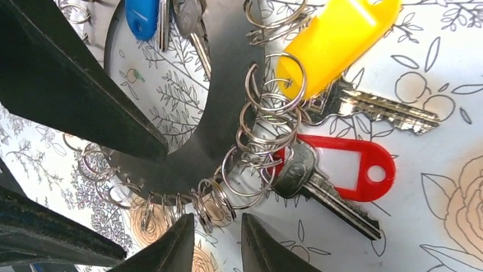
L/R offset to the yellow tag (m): 0.04 to the right
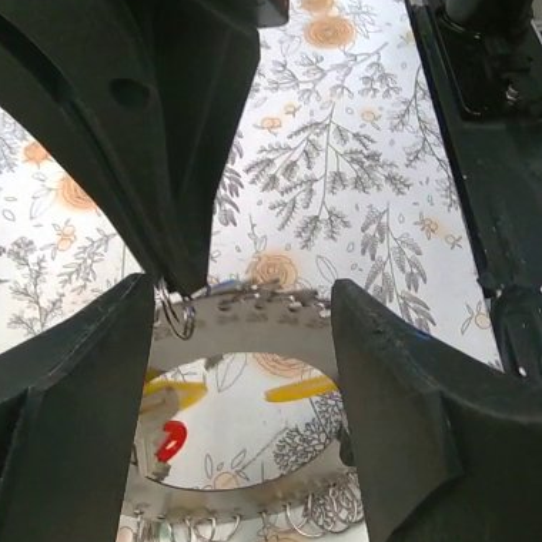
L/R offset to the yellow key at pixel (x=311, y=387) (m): 0.03 to the right
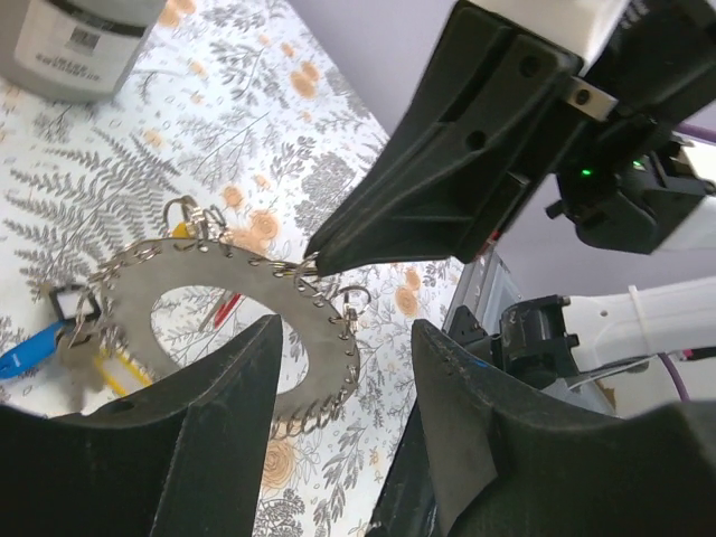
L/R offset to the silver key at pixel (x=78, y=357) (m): 0.16 to the left
